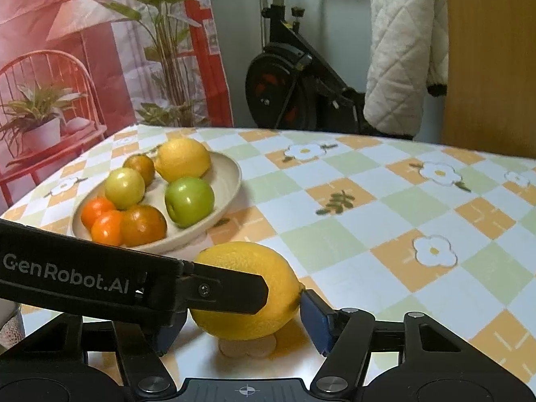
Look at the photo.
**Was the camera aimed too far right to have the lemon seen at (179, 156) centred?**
Yes

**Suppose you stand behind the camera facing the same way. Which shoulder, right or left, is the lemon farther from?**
Right

